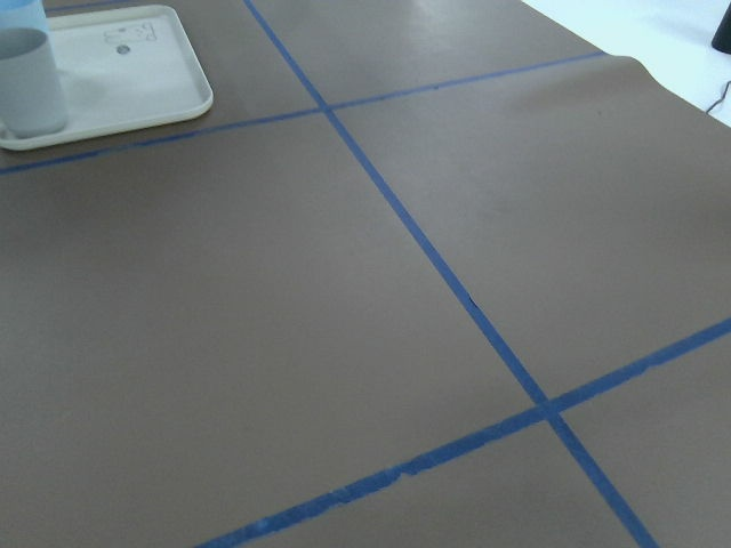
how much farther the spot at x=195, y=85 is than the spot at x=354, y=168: 102 mm
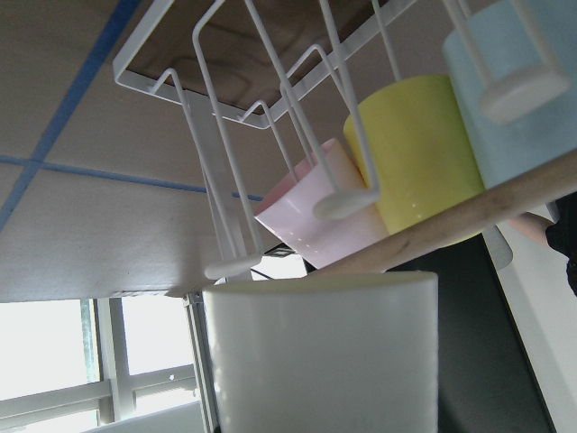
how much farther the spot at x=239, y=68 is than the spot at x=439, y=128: 80 mm
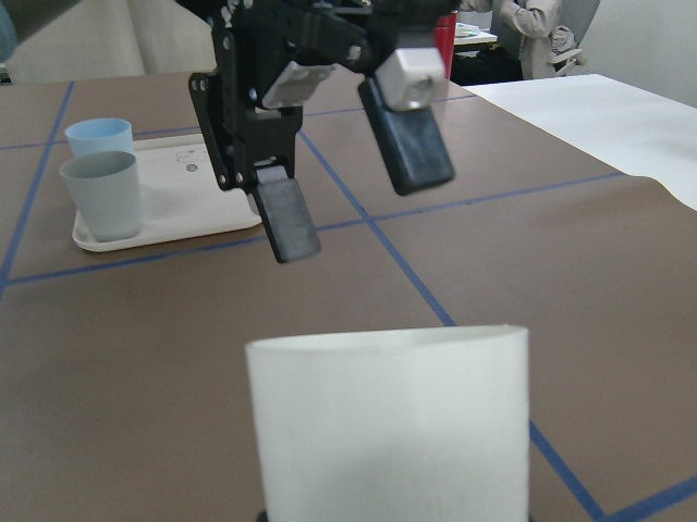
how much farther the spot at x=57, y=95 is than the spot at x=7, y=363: 613 mm
